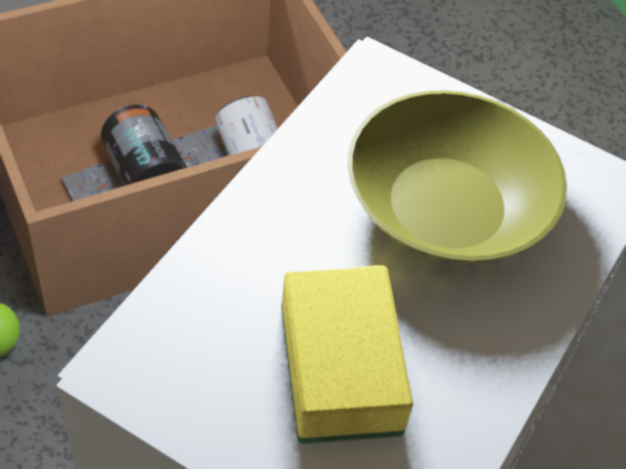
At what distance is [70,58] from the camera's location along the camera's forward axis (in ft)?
4.38

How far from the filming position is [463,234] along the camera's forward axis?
66.4 cm

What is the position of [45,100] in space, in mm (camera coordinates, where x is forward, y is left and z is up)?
(1371, 331, 167)

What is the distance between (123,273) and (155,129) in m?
0.17

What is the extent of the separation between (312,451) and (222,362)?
0.07 metres

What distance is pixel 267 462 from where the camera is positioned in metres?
0.57

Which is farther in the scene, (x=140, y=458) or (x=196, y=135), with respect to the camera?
(x=196, y=135)

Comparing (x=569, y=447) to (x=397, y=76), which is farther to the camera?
(x=569, y=447)

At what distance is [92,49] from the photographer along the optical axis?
1340 mm

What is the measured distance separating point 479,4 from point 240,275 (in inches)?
41.29

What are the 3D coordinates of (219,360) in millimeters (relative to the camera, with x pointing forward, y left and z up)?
(604, 51, -69)

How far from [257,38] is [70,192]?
13.07 inches

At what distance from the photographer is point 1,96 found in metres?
1.33

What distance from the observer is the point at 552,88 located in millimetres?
1494

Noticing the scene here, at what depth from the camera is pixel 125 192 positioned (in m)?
1.11

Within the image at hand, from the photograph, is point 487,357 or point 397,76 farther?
point 397,76

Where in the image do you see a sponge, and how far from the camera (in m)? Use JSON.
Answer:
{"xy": [344, 355], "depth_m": 0.572}

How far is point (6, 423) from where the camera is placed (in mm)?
1136
